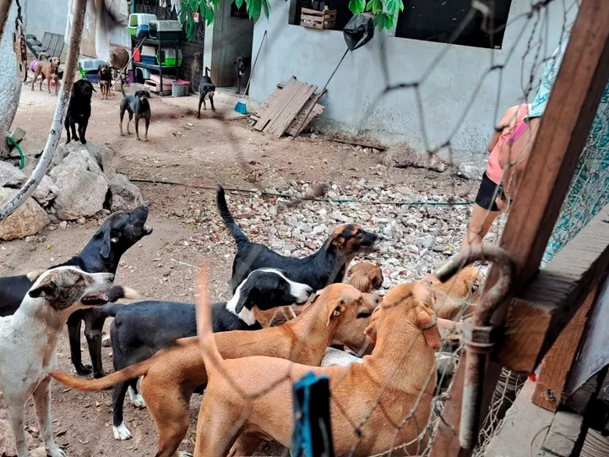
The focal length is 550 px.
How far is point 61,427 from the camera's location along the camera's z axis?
125 inches

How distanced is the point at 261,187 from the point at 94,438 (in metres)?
4.50

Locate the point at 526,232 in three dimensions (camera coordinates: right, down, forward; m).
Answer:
(0.30, 0.01, 0.76)

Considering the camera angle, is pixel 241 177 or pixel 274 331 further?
pixel 241 177

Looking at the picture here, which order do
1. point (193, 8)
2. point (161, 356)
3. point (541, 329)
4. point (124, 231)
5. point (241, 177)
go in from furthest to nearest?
point (241, 177) → point (193, 8) → point (124, 231) → point (161, 356) → point (541, 329)

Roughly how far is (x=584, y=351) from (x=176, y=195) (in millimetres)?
5889

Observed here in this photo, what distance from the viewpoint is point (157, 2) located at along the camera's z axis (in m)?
12.9

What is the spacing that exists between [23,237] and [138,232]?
1980 mm

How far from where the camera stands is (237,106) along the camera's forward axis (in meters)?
11.3

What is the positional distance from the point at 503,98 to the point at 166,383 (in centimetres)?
688

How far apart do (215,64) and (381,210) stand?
721 centimetres

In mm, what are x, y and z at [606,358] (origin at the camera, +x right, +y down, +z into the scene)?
(743, 321, 1418)

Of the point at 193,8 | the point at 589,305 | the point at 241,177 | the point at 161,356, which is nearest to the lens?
the point at 589,305

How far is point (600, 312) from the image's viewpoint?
1.38 meters

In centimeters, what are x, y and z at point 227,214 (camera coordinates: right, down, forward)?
(-61, -11, 437)

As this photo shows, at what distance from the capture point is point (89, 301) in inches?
115

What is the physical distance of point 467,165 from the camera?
8145mm

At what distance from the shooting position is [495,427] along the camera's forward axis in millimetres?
2057

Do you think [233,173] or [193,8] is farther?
[233,173]

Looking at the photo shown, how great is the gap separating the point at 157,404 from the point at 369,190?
513 cm

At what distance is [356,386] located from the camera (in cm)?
223

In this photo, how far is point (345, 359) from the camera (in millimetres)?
3038

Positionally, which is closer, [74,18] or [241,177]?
[74,18]
